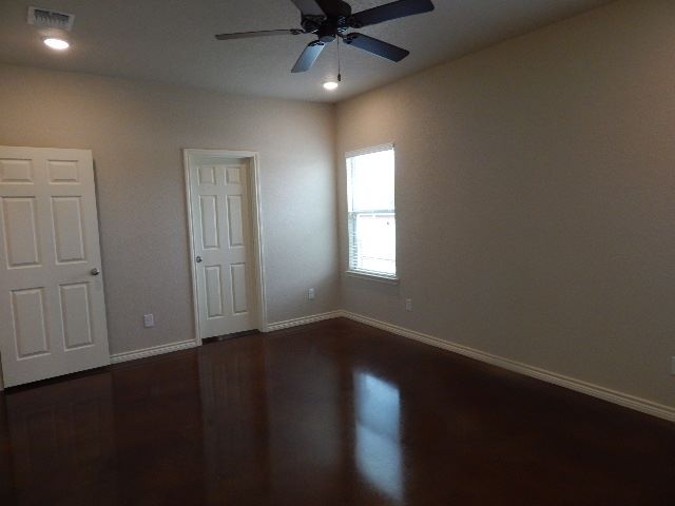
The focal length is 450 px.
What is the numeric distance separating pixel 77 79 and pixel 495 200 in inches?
150

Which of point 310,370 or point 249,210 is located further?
point 249,210

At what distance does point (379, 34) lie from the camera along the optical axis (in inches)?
129

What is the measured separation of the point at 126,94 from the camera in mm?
4207

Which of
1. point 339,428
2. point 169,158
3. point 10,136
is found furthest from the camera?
point 169,158

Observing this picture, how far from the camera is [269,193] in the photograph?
16.8 feet

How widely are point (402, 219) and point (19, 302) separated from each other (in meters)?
3.55

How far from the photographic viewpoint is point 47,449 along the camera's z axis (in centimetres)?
273

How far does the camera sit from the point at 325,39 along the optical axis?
248cm

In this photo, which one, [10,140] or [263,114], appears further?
[263,114]

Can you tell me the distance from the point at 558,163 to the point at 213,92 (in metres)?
3.37

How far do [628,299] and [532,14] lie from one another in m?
2.02

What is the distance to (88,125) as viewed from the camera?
13.3 ft

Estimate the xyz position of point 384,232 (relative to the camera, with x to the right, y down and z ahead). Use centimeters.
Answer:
(52, -23, 499)

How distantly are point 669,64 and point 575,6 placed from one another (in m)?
0.70

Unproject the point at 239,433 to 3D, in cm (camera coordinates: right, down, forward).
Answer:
(-62, 115, 284)

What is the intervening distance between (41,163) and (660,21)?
181 inches

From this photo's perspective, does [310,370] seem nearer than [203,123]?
Yes

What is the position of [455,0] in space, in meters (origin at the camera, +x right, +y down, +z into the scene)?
(0.73, -1.57, 2.79)

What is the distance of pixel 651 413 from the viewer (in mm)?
2883

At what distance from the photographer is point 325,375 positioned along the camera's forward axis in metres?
3.78

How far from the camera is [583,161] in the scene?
10.2ft

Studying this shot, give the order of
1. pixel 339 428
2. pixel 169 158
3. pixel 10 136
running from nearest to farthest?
1. pixel 339 428
2. pixel 10 136
3. pixel 169 158
